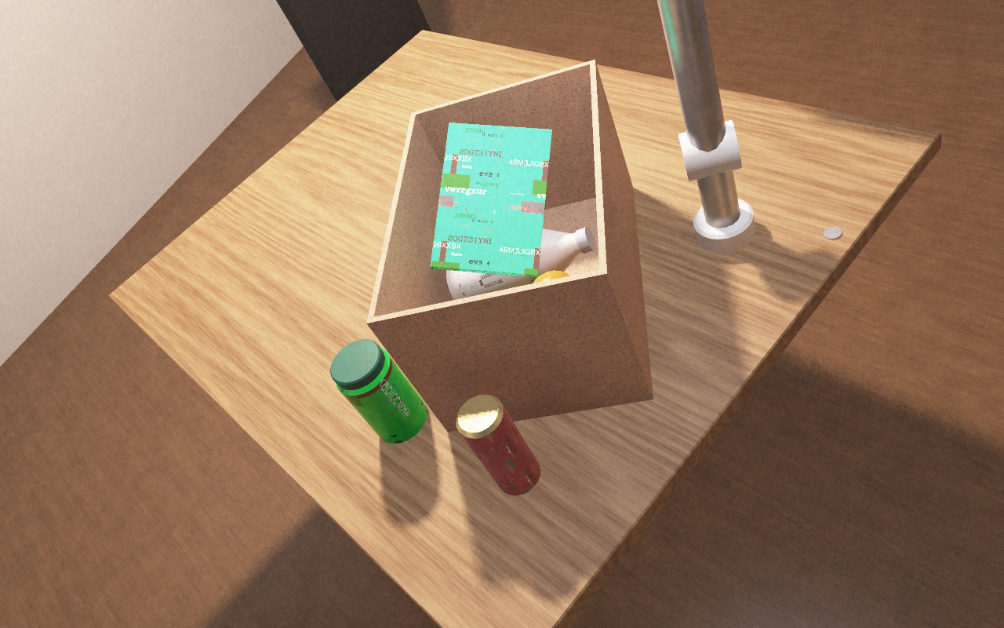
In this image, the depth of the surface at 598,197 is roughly 81.7 centimeters.
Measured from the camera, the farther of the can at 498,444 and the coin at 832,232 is the coin.
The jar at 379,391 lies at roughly 90.8 centimeters from the camera.
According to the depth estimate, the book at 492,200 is 93.8 centimeters from the camera.
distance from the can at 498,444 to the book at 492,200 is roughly 30.6 centimeters
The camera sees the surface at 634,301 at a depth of 90.7 centimeters.
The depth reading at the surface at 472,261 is 92.2 centimeters.
